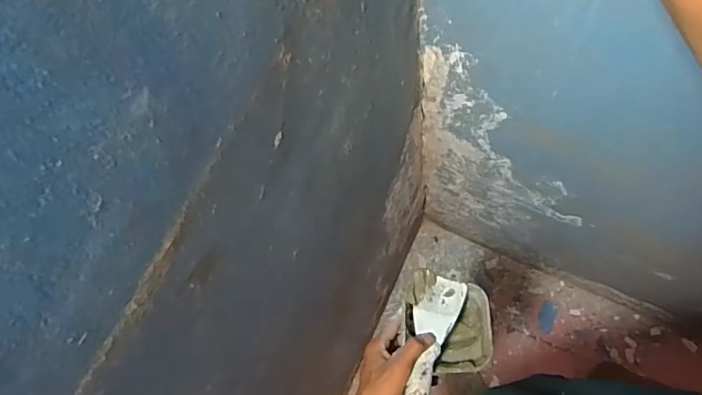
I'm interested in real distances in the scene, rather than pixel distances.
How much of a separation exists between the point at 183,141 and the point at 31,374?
0.136 metres

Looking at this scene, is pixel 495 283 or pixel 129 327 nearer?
pixel 129 327

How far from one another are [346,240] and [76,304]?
19.03 inches

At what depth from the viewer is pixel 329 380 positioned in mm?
962

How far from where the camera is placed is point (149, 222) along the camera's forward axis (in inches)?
11.63

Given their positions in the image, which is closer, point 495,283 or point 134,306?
point 134,306

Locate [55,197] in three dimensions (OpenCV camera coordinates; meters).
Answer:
(-0.125, 0.000, 0.230)

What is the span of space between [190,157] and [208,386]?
10.13 inches

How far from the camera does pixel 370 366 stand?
58.1cm

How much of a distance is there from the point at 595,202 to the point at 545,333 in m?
0.638

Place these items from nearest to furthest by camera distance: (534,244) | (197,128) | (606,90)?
(197,128) → (606,90) → (534,244)

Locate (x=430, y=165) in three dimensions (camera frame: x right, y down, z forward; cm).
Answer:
(18.7, -7.5, 111.2)

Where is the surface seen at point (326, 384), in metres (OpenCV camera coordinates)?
(-0.043, 0.364, 0.959)

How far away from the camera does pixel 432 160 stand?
42.80 inches

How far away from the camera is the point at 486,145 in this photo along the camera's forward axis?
34.15 inches

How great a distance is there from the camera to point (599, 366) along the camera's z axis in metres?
1.320

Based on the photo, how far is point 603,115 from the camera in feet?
2.019

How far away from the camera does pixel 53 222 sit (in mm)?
235

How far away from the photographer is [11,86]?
7.67 inches

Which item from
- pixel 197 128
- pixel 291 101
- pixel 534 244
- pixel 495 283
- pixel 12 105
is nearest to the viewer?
pixel 12 105

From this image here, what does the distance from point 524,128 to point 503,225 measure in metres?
0.509
